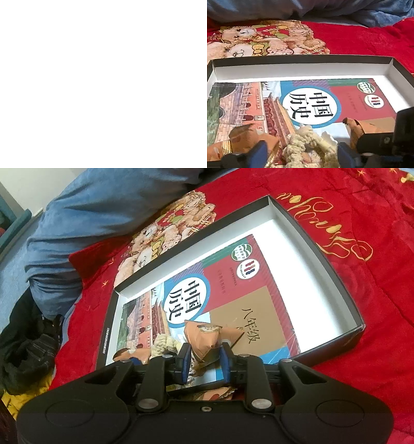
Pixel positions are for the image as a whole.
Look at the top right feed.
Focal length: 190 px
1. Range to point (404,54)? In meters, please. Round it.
0.46
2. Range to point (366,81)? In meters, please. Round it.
0.31
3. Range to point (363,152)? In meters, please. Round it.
0.15
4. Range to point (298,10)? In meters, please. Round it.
0.57
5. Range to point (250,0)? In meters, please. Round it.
0.47
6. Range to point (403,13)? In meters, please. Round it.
0.67
